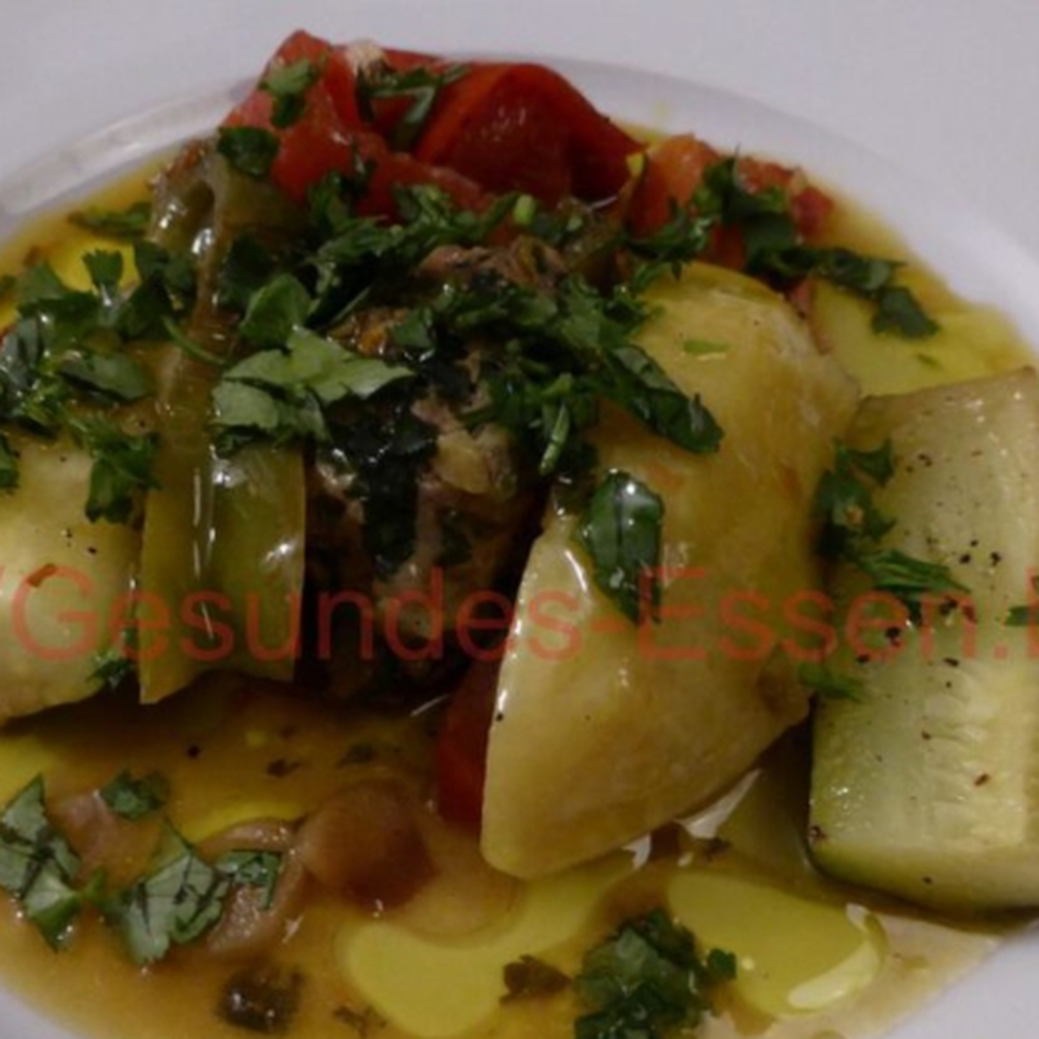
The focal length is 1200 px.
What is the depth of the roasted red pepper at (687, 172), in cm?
21.6
